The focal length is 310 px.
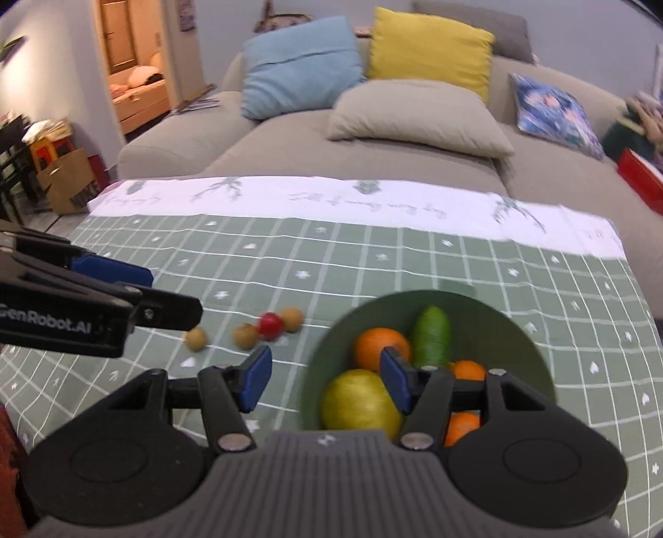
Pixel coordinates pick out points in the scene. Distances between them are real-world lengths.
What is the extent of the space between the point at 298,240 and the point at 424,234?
18.6 cm

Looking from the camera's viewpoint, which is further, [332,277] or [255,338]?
[332,277]

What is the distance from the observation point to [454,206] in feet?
1.629

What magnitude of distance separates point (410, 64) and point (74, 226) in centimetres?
189.3

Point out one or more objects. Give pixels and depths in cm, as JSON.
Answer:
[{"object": "red fruit", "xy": [272, 325], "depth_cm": 31.6}, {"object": "yellow fruit", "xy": [358, 401], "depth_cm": 20.9}, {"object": "green bowl", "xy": [534, 352], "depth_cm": 20.7}, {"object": "cucumber", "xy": [431, 341], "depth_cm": 24.1}]

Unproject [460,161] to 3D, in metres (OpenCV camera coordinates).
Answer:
(0.298, -0.267, 0.621)

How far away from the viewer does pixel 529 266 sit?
384 millimetres

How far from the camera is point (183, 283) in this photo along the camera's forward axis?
39.6 centimetres

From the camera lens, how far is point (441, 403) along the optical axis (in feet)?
0.236

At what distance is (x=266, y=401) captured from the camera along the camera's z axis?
0.278 meters

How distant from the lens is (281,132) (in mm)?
783

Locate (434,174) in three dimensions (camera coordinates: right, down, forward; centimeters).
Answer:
(21.8, -21.5, 58.3)

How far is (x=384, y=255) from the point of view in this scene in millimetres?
413

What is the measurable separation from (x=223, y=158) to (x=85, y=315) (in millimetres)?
747

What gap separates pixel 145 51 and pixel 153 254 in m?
5.199

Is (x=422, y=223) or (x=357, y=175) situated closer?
(x=422, y=223)

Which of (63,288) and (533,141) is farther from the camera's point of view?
(533,141)

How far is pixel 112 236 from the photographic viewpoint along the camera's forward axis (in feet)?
1.645
